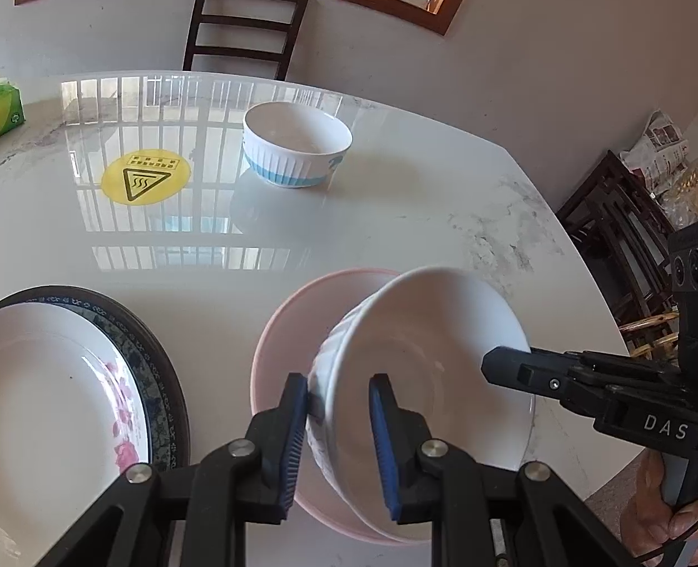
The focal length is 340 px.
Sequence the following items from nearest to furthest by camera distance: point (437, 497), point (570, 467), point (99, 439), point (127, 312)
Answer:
point (437, 497)
point (99, 439)
point (127, 312)
point (570, 467)

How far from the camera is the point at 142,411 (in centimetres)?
14.7

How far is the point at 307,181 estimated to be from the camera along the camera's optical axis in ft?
1.101

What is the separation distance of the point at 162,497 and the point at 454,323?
14.7 centimetres

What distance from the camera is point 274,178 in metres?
0.322

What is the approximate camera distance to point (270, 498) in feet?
0.215

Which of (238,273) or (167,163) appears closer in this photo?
(238,273)

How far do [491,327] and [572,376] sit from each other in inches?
1.96

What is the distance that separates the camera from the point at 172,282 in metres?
0.243

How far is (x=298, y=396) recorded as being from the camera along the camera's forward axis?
10.4 centimetres

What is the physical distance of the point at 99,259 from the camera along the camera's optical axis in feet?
0.750

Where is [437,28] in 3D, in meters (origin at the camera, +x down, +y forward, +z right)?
(-0.935, 0.964, 0.332)

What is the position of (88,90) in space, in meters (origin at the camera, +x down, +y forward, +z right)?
(-0.323, 0.368, -0.421)

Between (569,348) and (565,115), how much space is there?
1634 millimetres

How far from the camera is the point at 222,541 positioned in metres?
0.047

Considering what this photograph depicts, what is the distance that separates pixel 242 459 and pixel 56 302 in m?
0.202

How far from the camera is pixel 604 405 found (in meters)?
0.100

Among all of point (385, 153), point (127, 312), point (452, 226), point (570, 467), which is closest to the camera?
point (127, 312)

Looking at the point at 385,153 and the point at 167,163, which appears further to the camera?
the point at 385,153

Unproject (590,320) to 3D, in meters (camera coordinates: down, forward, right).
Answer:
(0.055, 0.436, 0.381)

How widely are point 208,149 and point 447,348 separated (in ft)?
1.135

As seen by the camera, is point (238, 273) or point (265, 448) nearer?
point (265, 448)

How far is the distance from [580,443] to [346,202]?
388mm
